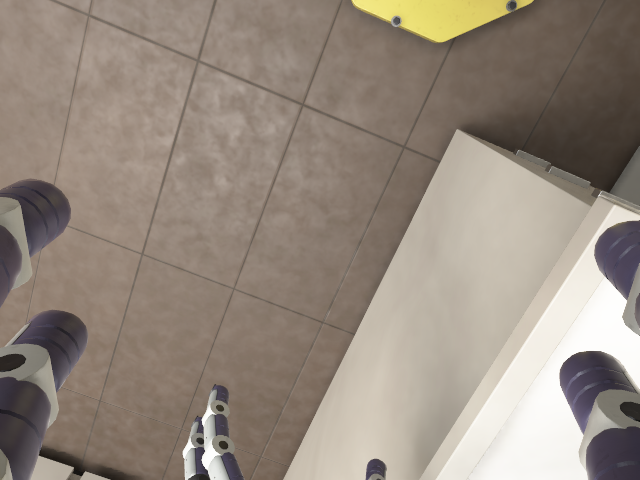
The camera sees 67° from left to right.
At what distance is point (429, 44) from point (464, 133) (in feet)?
0.84

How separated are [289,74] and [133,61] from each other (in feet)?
1.38

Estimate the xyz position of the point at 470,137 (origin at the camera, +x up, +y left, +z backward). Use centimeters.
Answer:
(24.0, -35.2, -112.0)

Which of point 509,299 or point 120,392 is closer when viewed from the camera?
point 509,299

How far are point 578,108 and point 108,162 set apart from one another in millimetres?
1303

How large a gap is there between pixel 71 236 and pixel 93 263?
0.340 feet

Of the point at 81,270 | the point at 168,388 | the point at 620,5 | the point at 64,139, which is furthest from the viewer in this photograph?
the point at 168,388

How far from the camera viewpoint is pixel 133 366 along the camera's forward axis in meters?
1.62

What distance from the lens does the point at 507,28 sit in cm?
120.9

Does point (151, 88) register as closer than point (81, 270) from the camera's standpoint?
Yes

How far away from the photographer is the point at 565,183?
83.7 cm

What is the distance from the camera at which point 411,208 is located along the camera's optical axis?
138.2 cm

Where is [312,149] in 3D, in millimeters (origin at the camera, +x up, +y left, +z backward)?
(253, 21, -1338)

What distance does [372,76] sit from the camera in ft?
4.15

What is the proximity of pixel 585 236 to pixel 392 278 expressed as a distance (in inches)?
35.20

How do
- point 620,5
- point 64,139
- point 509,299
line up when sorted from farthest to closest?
point 64,139 > point 620,5 > point 509,299

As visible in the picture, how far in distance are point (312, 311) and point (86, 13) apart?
1037mm

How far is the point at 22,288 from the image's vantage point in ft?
5.04

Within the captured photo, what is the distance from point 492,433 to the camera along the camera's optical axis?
1.608ft

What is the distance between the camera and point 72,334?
202 mm

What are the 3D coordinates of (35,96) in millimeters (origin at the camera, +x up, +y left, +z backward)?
(397, 787, -1326)

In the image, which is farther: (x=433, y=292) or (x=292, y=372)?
(x=292, y=372)

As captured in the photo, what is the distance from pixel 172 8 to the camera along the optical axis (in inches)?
48.48
